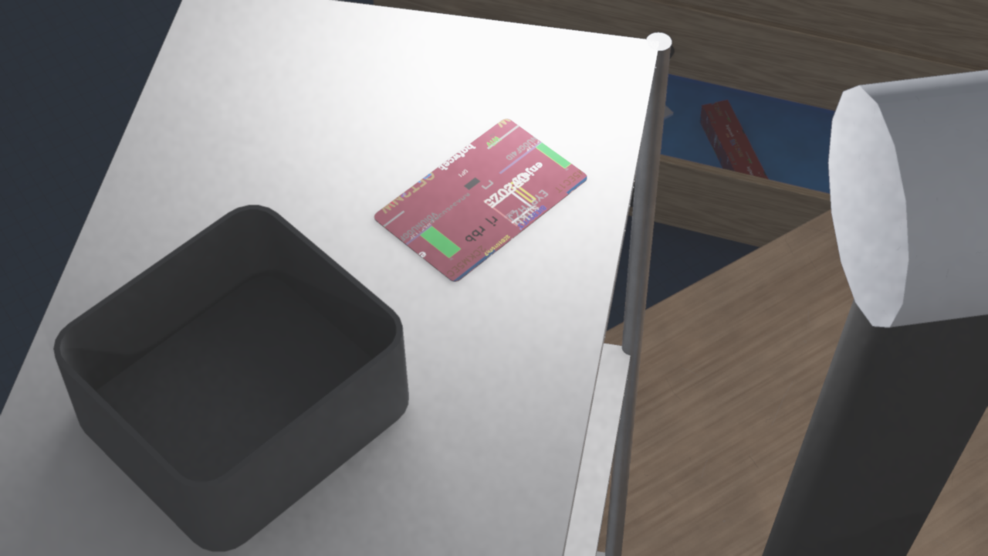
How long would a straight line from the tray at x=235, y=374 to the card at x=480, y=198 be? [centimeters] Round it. 14 cm.
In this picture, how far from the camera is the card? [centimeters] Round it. 77 cm.
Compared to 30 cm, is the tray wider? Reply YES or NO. NO.
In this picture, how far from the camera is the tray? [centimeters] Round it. 71 cm.
